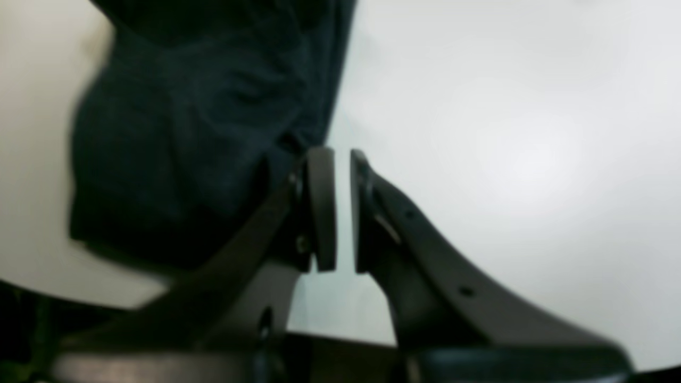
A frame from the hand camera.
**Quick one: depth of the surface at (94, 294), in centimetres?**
roughly 19 cm

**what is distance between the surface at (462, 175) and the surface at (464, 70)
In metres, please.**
roughly 0.07 m

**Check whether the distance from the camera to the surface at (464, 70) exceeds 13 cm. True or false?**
true

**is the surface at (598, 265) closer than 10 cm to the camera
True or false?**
false

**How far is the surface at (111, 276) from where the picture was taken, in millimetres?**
roughly 194 mm

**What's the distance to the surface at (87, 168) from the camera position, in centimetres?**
roughly 18 cm

